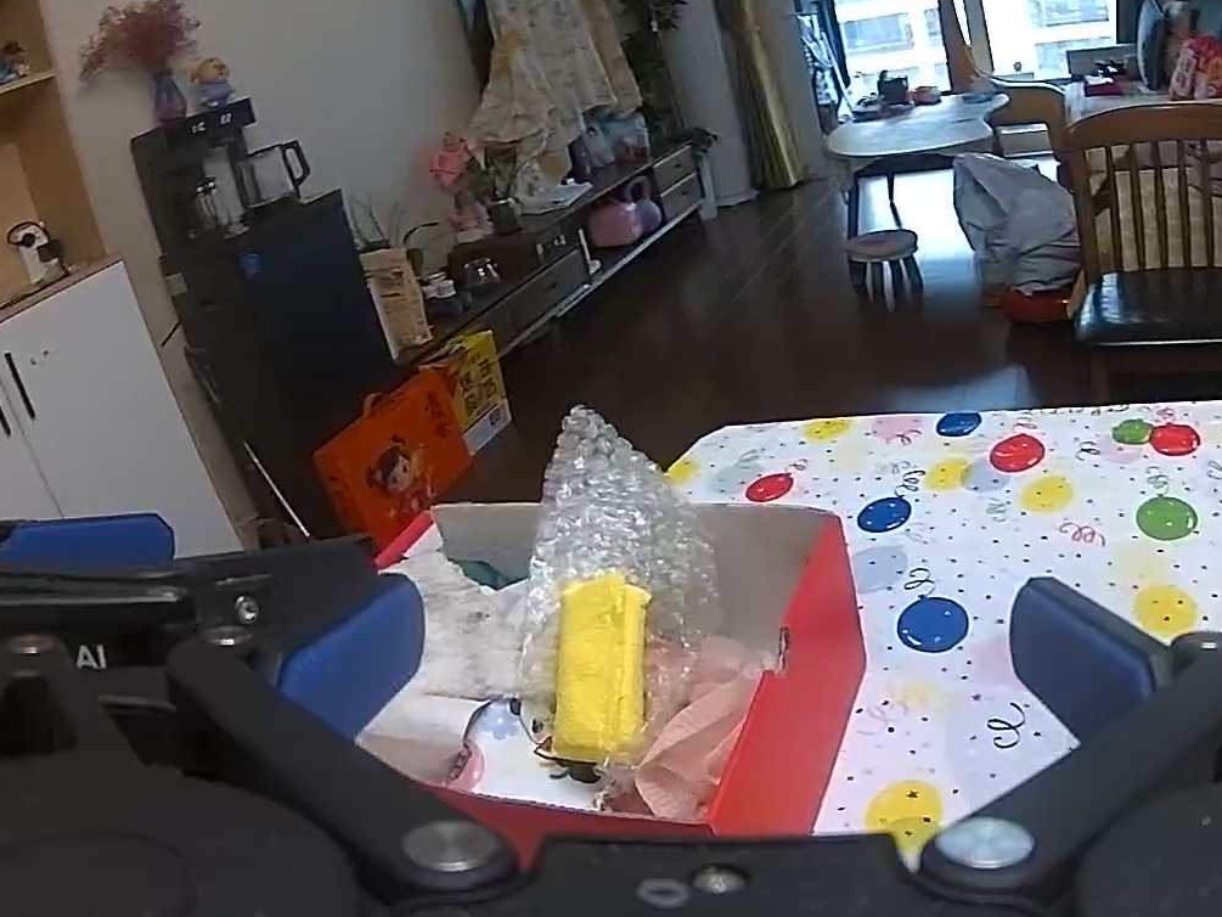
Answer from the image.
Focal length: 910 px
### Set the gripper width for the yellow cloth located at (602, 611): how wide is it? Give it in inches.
1.6 in.

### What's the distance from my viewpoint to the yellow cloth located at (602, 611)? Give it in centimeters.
40.9 cm.

